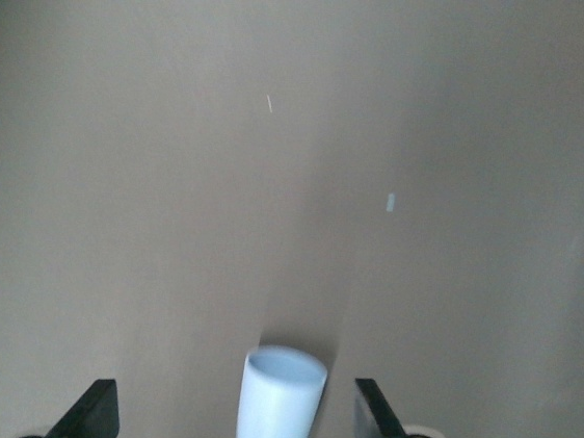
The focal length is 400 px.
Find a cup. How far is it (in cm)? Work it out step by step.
Pixel: (277, 428)
Endpoints: (238, 405), (311, 427)
Span in the image = sqrt((311 - 238)^2 + (427 - 405)^2) = 76 px
Actual span: about 7.0 cm
Depth = focal length * actual span / span in the image = 400 * 7.0 / 76 = 36.8 cm
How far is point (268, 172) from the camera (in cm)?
41.4
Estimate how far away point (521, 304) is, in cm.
41.1
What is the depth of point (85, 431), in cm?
12.6
